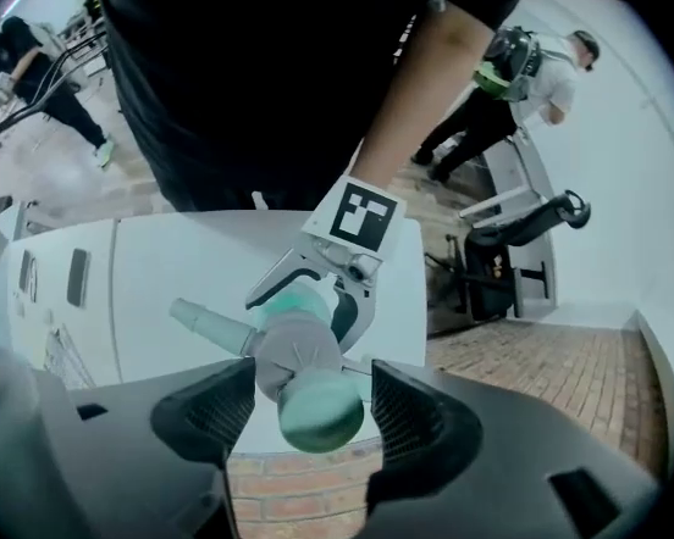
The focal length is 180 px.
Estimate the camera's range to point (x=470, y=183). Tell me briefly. Point (x=470, y=183) sits 175.3 cm from the camera.
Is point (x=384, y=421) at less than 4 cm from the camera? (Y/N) N.
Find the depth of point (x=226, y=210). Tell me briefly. From the lens, point (x=226, y=210) is about 34.8 cm away.
